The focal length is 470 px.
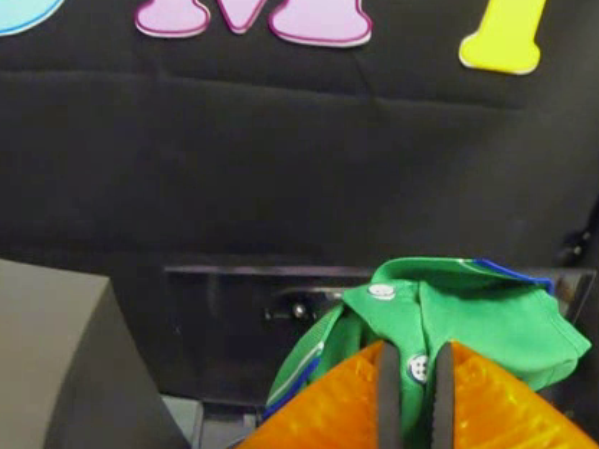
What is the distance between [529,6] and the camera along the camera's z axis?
0.625 meters

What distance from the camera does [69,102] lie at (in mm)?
697

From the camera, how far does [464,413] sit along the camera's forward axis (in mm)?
104

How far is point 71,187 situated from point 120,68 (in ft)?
0.863

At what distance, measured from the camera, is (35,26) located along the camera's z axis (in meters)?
0.616

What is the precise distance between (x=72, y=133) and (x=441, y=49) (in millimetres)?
635

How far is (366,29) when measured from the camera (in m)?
0.652

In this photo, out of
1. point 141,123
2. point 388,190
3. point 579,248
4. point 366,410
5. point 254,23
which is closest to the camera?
point 366,410

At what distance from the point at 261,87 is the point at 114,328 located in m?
0.483

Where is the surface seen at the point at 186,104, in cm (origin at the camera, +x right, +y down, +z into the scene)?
(-18.6, -20.8, 71.2)

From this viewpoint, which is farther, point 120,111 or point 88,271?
point 88,271

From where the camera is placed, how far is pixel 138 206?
81.1 cm

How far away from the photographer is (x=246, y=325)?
0.396m

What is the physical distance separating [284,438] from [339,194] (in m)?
0.728

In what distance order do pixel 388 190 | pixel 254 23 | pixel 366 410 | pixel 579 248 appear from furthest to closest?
1. pixel 579 248
2. pixel 388 190
3. pixel 254 23
4. pixel 366 410

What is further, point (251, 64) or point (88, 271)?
point (88, 271)

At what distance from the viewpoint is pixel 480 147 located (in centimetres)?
77.6

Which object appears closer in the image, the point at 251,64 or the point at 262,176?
the point at 251,64

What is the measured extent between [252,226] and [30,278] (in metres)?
0.520

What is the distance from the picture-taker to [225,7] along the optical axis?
628mm

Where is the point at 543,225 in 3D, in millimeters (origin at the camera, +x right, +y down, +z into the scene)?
(500, 13, 886)

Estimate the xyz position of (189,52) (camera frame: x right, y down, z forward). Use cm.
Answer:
(-18.1, -28.7, 66.4)

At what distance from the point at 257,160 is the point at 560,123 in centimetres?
55.6
